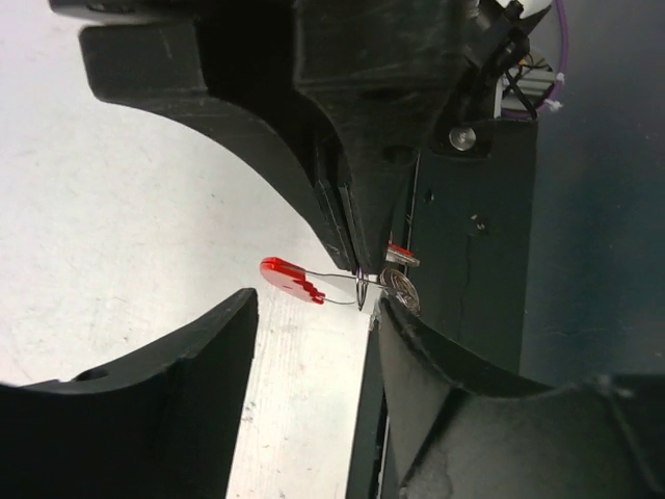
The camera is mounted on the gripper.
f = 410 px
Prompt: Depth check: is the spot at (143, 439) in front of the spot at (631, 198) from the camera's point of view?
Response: yes

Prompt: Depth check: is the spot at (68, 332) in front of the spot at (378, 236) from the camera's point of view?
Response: no

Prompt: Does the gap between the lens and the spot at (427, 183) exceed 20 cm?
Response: yes

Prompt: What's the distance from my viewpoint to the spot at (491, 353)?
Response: 44.2 cm

